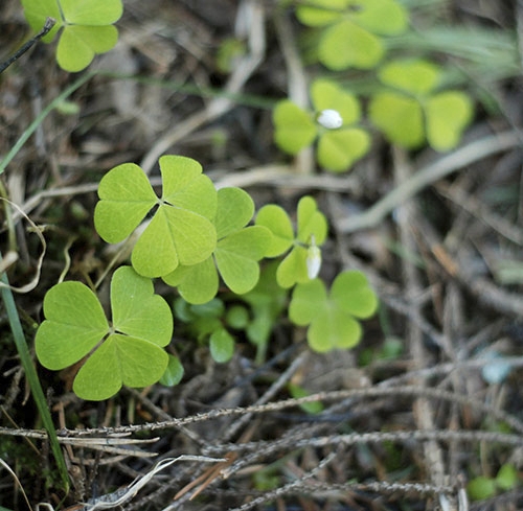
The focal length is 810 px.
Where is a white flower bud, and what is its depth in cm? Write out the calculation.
Location: (313, 260)
Edges: (313, 236), (313, 278)
Size in the image = 278 - 236 = 42 px
Physical size: about 1.3 cm
Distance = focal length * physical size / size in the image = 810 * 1.3 / 42 = 25.1 cm
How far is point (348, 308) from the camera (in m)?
0.265
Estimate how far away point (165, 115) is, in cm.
29.8
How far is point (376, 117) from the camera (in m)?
0.310
